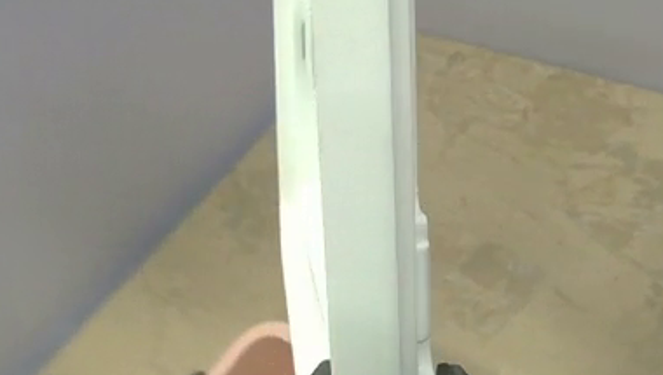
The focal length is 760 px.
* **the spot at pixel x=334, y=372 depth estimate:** 10 centimetres
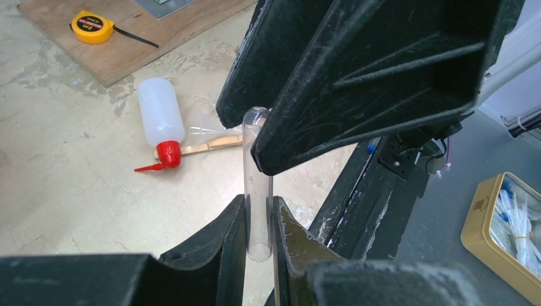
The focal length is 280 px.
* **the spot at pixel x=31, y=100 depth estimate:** 43 centimetres
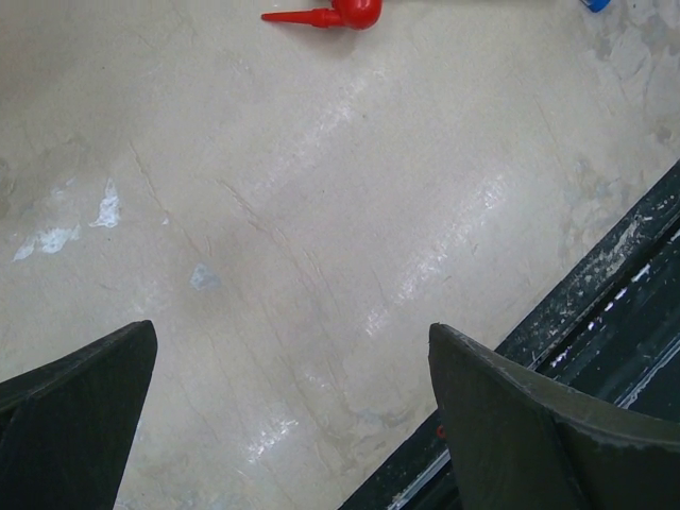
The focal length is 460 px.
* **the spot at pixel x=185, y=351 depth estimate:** 29 centimetres
